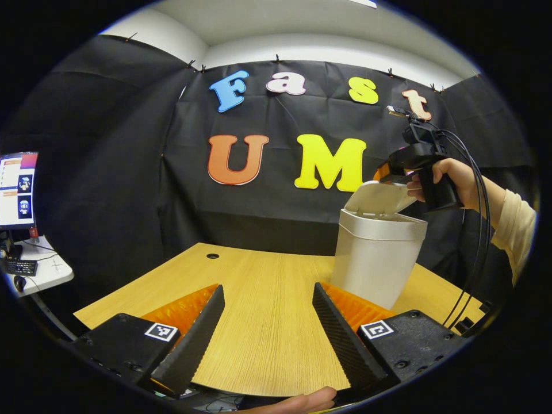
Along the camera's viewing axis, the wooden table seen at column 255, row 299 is 0.438 meters out.
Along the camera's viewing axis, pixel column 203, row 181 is 0.817 meters out.
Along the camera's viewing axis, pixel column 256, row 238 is 0.813 meters out.
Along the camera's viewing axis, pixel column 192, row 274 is 0.526 meters out.
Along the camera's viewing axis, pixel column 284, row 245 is 0.811 meters out.
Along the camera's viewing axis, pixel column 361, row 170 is 0.804 meters out.
